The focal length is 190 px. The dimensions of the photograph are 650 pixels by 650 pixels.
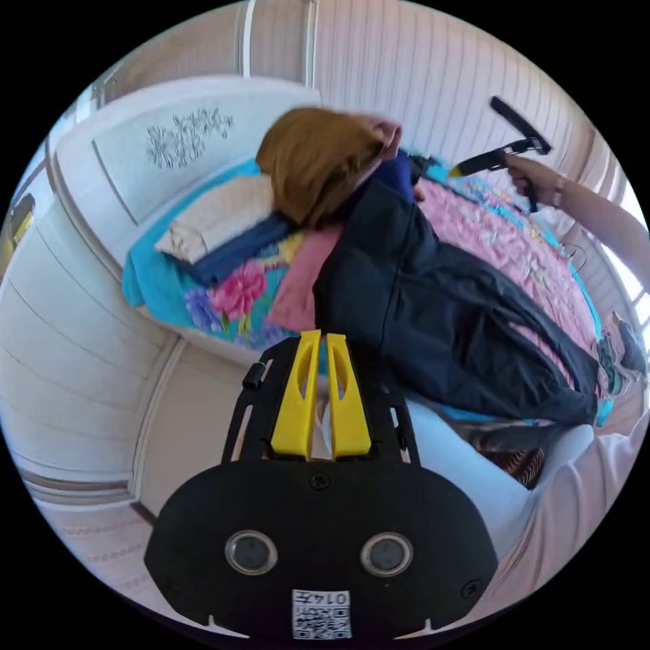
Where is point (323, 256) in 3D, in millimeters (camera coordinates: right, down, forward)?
(-10, -146, 358)

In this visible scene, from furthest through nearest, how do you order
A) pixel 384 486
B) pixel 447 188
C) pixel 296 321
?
pixel 447 188
pixel 296 321
pixel 384 486

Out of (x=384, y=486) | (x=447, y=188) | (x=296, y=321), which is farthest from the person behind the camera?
(x=447, y=188)

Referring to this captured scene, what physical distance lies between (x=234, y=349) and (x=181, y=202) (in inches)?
24.49

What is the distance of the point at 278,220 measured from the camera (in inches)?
14.83

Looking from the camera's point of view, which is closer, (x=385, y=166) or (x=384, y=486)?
(x=384, y=486)

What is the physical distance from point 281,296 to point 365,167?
0.299 meters

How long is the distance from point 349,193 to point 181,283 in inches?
16.49

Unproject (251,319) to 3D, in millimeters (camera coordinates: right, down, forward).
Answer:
(-145, -22, 344)

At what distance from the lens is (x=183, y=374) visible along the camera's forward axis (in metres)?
0.871

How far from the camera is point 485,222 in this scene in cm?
55.7

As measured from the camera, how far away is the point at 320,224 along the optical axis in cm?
38.0

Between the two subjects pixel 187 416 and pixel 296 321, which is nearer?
pixel 296 321

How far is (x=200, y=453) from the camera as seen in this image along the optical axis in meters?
0.705

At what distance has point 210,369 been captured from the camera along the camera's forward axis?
0.889 m

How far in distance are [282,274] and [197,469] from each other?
1030mm

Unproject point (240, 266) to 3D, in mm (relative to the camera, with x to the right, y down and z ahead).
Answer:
(-184, -137, 365)

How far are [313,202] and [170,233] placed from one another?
14.40 inches

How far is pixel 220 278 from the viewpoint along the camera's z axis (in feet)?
1.096

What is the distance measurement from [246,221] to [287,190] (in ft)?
0.361

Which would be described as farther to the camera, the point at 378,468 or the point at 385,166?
the point at 385,166

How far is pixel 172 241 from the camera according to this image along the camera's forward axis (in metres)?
0.334

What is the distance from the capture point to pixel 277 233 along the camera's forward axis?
0.378 meters
